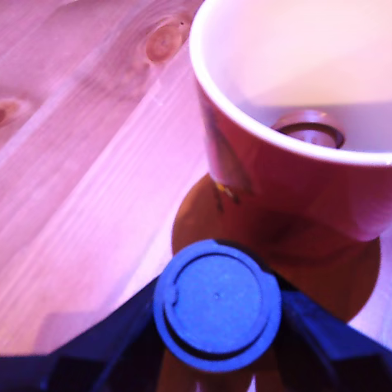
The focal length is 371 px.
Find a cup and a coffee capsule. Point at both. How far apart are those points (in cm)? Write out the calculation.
Cup: at (322, 177), depth ≈ 8.4 cm
Coffee capsule: at (216, 303), depth ≈ 9.4 cm
Difference in the image plane ≈ 3.9 cm
Depth difference = 9.4 − 8.4 = 1.0 cm
Distance = √(difference in the image plane² + depth difference²) = √(3.9² + 1.0²) = 4.0 cm
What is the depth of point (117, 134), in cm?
18.6
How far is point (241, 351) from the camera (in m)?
0.091
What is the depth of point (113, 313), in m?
0.098
